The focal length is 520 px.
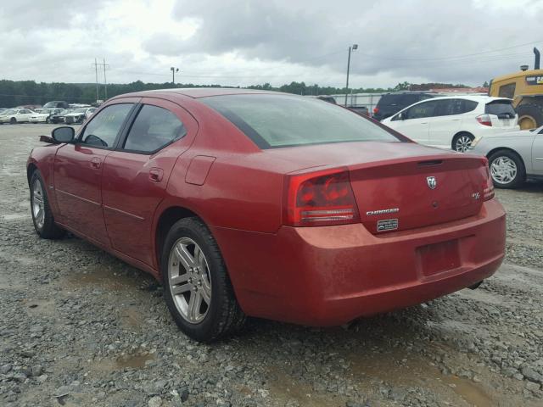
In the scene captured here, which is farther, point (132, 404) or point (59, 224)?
point (59, 224)

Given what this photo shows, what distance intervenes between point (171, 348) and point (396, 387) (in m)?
1.27

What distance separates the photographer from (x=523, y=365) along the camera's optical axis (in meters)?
2.78

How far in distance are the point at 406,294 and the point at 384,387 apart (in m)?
0.49

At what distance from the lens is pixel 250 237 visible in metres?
2.57

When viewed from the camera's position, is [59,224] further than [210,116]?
Yes

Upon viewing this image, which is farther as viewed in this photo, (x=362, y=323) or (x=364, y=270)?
(x=362, y=323)

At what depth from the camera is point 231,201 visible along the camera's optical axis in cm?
268

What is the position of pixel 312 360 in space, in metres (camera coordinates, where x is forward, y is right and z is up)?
(2.86, 0.23, -0.87)

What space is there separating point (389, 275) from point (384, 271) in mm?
34

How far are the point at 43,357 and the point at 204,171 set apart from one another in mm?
1361

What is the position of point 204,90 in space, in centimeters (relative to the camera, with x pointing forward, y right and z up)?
(383, -50, 84)

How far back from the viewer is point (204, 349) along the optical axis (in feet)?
9.75

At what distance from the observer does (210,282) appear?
9.38 ft

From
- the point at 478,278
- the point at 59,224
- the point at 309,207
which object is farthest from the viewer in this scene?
the point at 59,224

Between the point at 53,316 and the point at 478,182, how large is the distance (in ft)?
9.19

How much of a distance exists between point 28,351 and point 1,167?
10255mm

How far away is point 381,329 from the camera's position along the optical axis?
3244mm

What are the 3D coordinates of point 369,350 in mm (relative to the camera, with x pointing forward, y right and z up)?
(2975, 562, -843)

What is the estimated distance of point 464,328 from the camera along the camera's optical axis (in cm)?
324

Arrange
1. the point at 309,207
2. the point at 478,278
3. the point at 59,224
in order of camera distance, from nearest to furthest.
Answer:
the point at 309,207, the point at 478,278, the point at 59,224

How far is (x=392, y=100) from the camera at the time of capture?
19703 millimetres

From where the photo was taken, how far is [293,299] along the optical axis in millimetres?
2475
